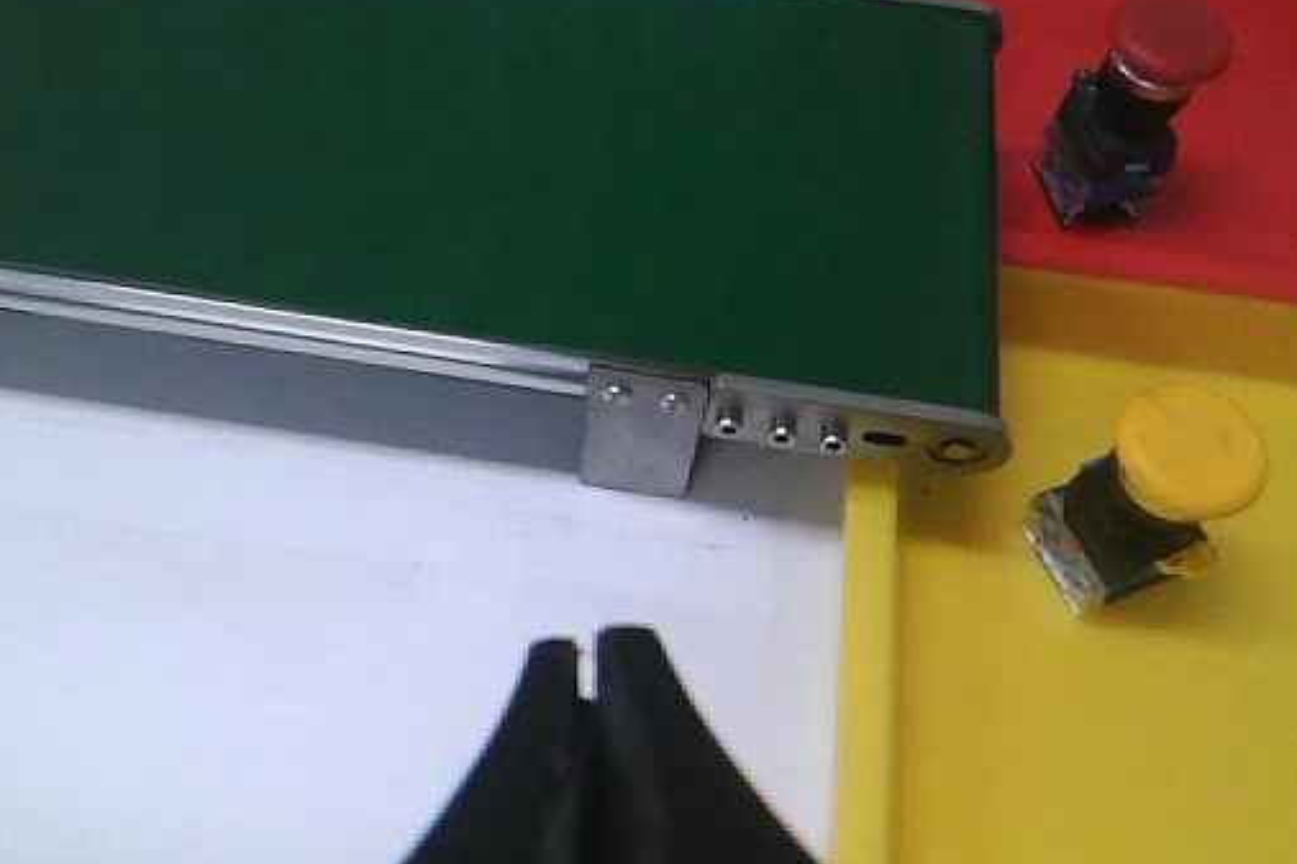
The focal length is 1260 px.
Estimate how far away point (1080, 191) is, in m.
0.438
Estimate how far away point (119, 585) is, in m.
0.375
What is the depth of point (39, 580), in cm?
37.5
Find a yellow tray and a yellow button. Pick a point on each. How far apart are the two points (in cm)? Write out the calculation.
Yellow tray: pixel (1131, 814), depth ≈ 35.0 cm
Yellow button: pixel (1193, 457), depth ≈ 32.6 cm
Difference in the image plane ≈ 9.9 cm
Depth difference = 35.0 - 32.6 = 2.4 cm
Distance = √(difference in the image plane² + depth difference²) = √(9.9² + 2.4²) = 10.2 cm
